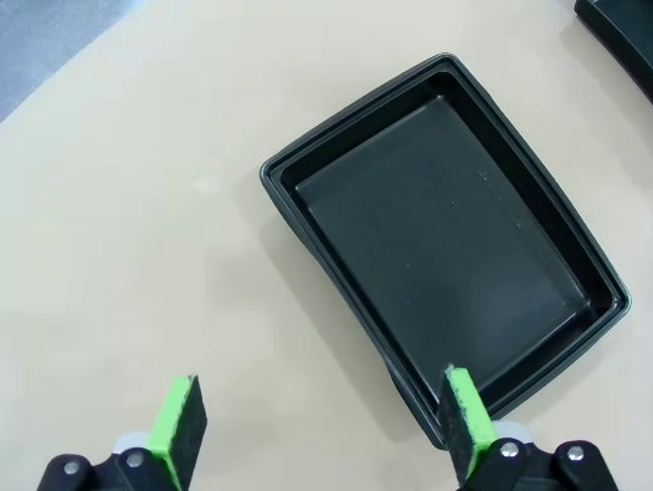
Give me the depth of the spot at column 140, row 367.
I'd estimate 0.267 meters.

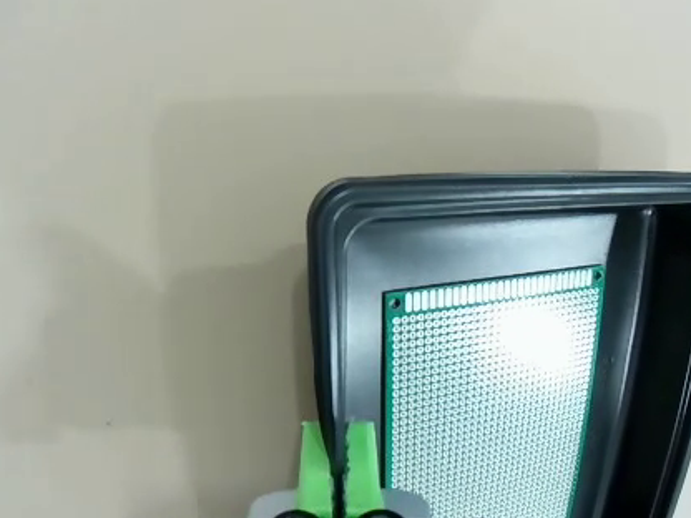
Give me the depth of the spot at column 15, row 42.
I'd estimate 0.126 meters.

